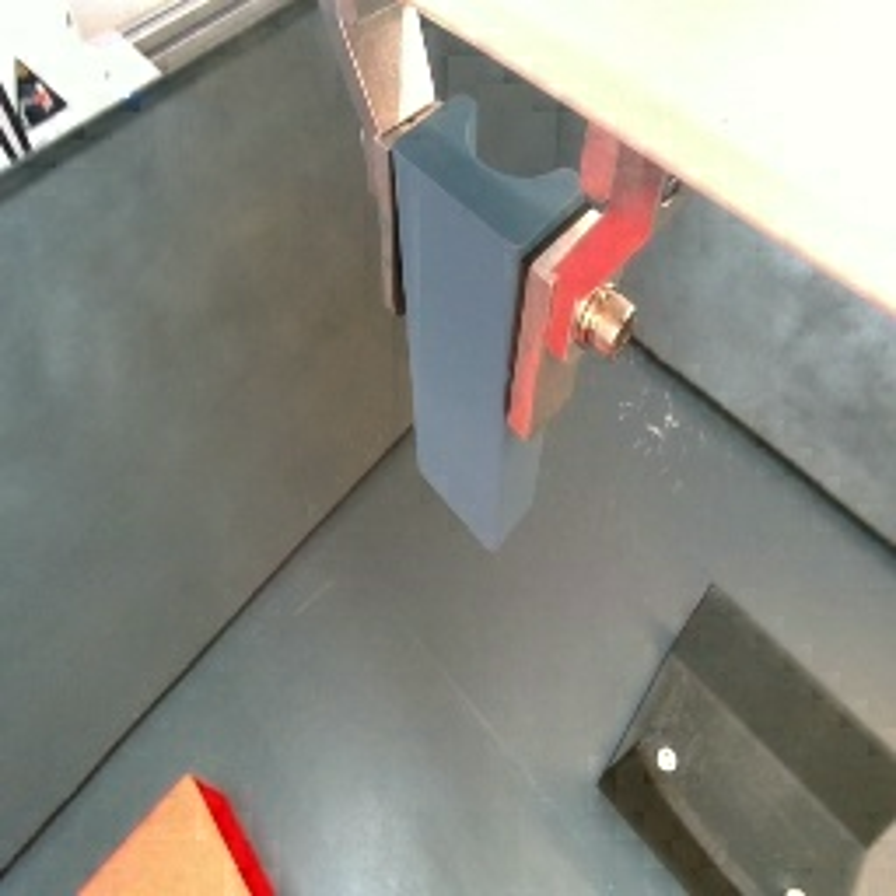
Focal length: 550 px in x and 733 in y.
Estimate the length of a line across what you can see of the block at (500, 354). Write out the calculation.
True size ≈ 9.6 cm
Edge pixels: (488, 171), (512, 527)
Size in the image = sqrt((512 - 488)^2 + (527 - 171)^2) = 357 px
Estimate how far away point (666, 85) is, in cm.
6.9
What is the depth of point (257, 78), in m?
0.329
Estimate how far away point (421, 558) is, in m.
0.367
